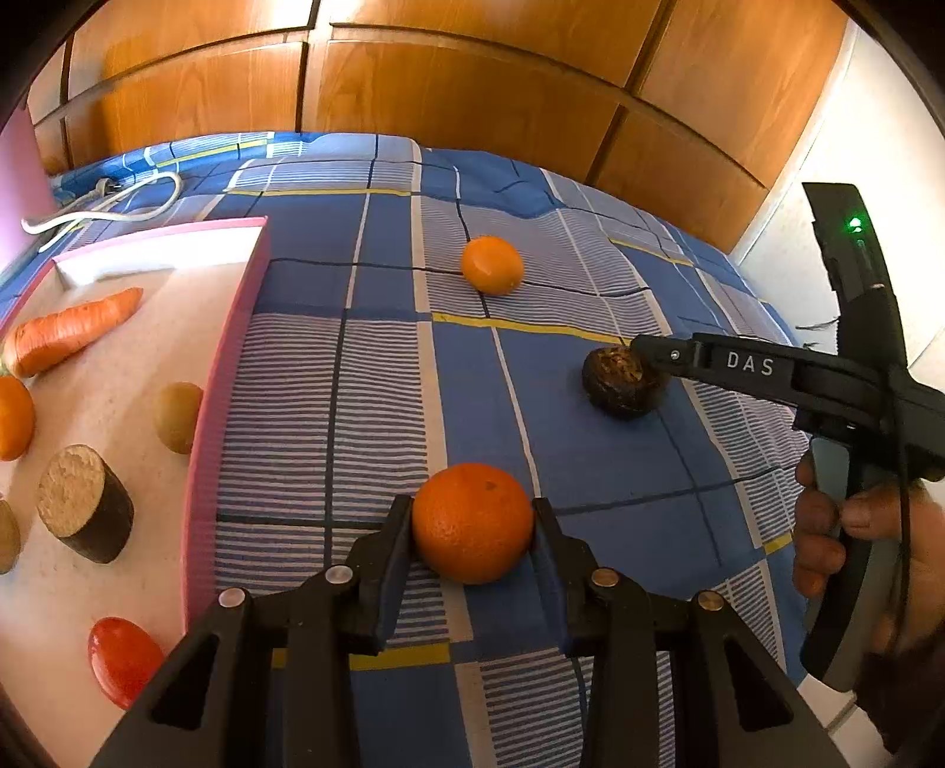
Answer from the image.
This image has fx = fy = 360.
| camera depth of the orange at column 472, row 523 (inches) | 3.8 |
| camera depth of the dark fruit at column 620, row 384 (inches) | 6.5 |
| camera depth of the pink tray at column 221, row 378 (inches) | 4.3 |
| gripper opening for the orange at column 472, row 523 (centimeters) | 3.6 |
